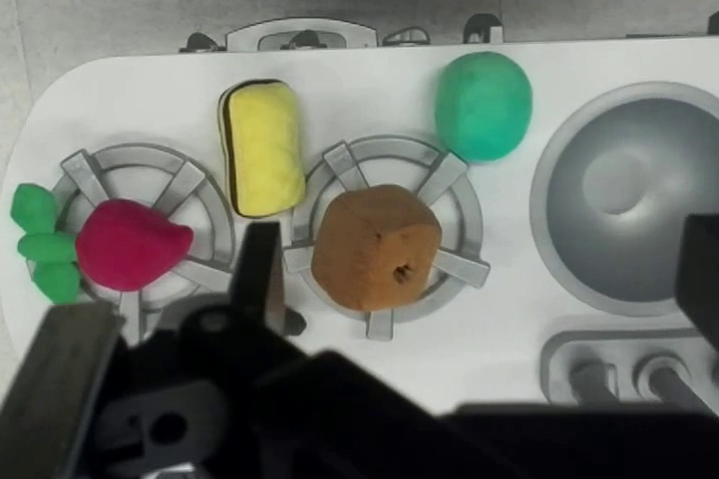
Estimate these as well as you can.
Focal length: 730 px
<question>In the image, which direction should the burner be nudged to increase its distance from the yellow plushie at <266, 148>, right or left?
a. left
b. right</question>
<answer>a. left</answer>
<question>If a cloth were dragged sideways across the view toward the right, which would be the final one it met, the green plushie at <483, 106> or the yellow plushie at <266, 148>?
a. the green plushie
b. the yellow plushie</question>
<answer>a. the green plushie</answer>
<question>In an unaltered print of this photo, which half, left or right, should you tell a friend to check for the pink plushie at <130, 245>?
a. right
b. left</question>
<answer>b. left</answer>
<question>Sweeping the green plushie at <483, 106> away from the burner means moving it which way in the image, right or left?
a. left
b. right</question>
<answer>b. right</answer>
<question>Trimming the image upward from its lower edge, which of the yellow plushie at <266, 148> or the pink plushie at <130, 245> is the last to be trimmed off?
a. the yellow plushie
b. the pink plushie</question>
<answer>a. the yellow plushie</answer>
